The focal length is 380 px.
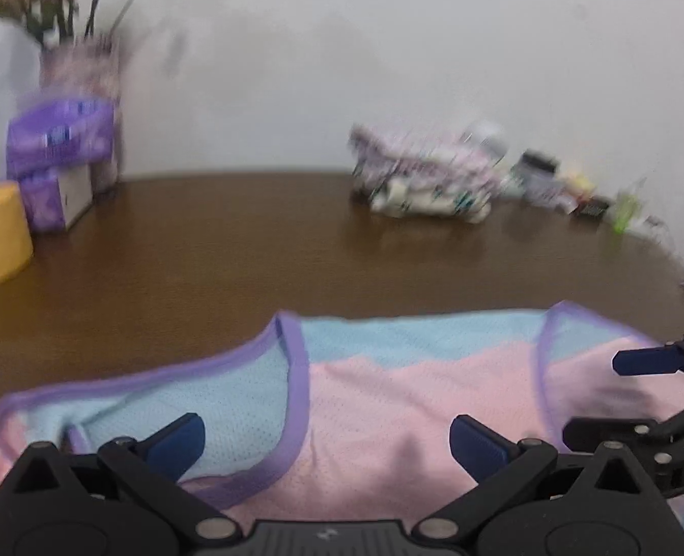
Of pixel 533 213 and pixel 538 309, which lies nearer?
pixel 538 309

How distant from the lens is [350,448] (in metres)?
0.174

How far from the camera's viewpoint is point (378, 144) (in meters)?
0.453

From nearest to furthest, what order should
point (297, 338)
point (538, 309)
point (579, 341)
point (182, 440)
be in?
point (182, 440), point (297, 338), point (579, 341), point (538, 309)

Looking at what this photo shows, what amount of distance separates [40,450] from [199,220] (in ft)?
1.193

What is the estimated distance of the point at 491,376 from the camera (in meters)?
0.231

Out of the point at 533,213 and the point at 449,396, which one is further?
the point at 533,213

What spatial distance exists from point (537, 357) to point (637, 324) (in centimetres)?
22.0

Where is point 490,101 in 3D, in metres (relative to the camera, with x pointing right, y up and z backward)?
(0.298, 0.365, -0.667)

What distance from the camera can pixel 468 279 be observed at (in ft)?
1.169

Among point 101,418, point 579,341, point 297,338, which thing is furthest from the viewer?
point 579,341

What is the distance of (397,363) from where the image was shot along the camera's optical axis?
0.763ft

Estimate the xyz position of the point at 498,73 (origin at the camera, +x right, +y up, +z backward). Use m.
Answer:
(0.312, 0.421, -0.636)

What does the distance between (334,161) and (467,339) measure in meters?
0.483

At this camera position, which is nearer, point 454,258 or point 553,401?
point 553,401

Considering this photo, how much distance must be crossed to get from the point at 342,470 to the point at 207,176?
50.4 cm

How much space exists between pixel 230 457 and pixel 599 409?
0.247m

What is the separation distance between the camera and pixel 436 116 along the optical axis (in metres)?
0.662

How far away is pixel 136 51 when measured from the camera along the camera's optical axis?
468 mm

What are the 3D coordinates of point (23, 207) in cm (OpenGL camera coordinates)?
(-32.7, 8.7, -28.5)

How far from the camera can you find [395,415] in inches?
7.74

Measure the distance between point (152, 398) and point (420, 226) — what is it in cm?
36.5

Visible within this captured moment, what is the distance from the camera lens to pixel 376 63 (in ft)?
1.932
